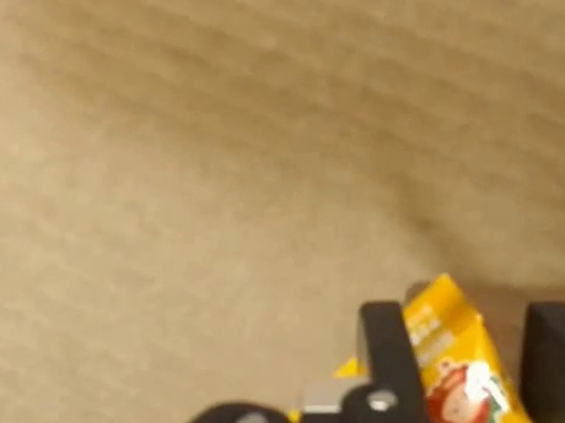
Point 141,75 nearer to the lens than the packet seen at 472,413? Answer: No
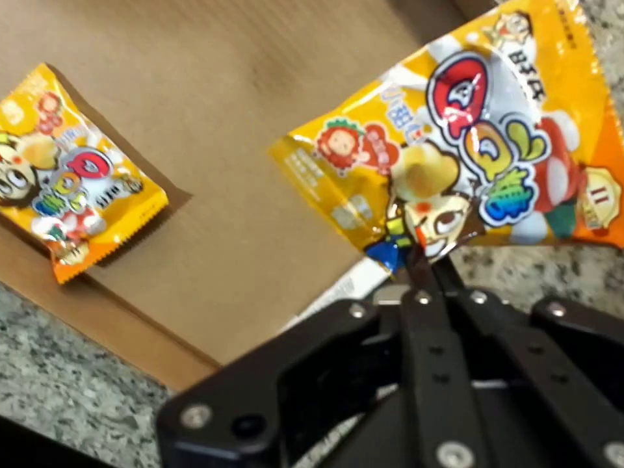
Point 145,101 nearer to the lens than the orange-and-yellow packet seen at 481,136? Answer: No
